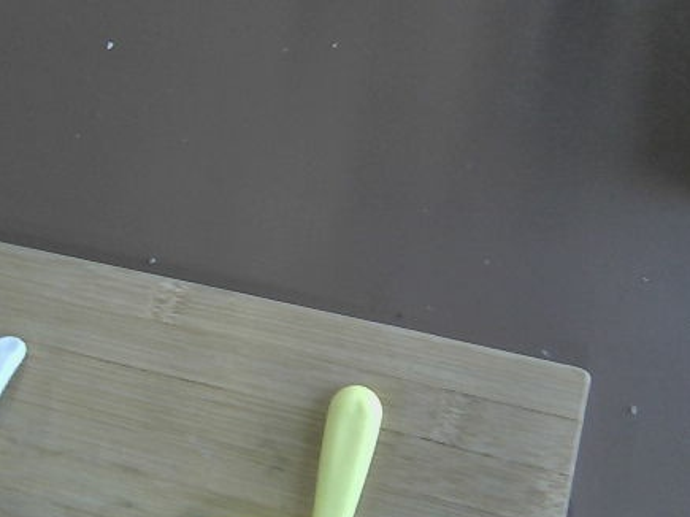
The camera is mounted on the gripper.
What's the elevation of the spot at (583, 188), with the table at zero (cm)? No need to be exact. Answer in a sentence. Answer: Its height is 0 centimeters.
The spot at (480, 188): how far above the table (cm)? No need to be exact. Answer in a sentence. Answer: Its height is 0 centimeters.
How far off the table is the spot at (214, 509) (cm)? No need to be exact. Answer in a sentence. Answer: It's 2 centimeters up.
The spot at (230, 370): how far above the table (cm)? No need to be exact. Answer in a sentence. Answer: It's 2 centimeters up.
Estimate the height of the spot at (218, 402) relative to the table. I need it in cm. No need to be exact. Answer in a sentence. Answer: Its height is 2 centimeters.
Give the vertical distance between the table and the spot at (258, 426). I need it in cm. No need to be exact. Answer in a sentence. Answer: Its height is 2 centimeters.
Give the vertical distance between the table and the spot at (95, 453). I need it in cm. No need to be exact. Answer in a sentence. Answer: It's 2 centimeters up.
